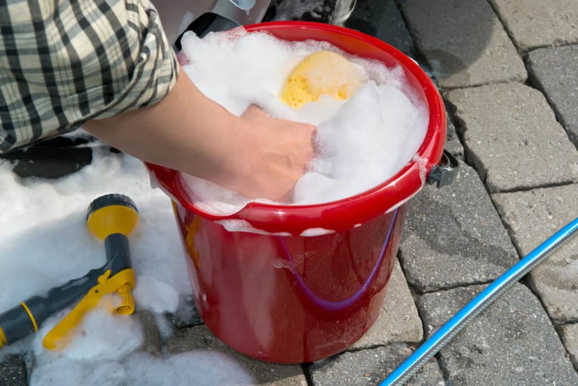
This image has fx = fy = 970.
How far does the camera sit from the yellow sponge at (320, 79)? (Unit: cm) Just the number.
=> 101.7
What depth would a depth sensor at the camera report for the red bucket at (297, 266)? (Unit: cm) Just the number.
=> 94.8
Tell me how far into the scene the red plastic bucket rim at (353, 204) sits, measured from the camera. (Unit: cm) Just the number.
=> 87.5
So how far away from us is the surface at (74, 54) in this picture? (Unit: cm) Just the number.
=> 73.8
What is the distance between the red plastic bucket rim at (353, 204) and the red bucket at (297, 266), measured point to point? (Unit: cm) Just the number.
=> 10.8
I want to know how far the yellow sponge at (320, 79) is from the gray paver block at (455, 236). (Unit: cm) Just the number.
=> 32.3
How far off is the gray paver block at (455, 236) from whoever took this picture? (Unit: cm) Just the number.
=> 122.4
